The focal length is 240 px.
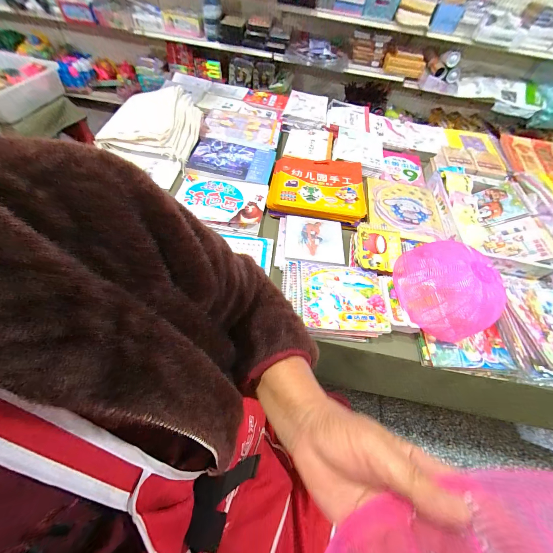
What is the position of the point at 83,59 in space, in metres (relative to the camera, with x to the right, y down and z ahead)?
(-1.401, -1.575, 1.747)

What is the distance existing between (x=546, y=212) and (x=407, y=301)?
26.02 inches

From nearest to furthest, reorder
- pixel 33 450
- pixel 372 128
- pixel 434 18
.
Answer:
pixel 33 450 → pixel 372 128 → pixel 434 18

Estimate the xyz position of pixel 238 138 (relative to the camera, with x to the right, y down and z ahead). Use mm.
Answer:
(-148, -534, 928)

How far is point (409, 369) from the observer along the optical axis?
0.615 meters

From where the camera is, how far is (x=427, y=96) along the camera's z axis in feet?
5.970

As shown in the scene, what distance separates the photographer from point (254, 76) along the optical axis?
1.755 meters

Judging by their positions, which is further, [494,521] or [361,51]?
[361,51]

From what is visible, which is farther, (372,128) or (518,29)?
(518,29)

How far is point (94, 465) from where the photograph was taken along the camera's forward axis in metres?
0.145

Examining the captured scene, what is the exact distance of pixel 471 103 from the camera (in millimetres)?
1715

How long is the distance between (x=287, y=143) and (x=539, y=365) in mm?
1036

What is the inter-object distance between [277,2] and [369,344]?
1980 mm

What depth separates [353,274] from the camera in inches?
25.79

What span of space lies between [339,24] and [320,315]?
6.308 ft

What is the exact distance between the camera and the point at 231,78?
170.2cm

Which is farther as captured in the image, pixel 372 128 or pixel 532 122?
pixel 532 122

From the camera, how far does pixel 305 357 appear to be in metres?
0.275

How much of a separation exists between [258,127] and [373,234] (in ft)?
2.173

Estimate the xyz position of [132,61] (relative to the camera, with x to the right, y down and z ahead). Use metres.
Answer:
(-1.076, -1.602, 1.797)

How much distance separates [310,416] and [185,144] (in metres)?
1.009

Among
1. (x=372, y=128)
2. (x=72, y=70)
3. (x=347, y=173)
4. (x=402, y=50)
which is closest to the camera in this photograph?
(x=347, y=173)

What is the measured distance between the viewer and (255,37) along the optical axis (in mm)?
1523
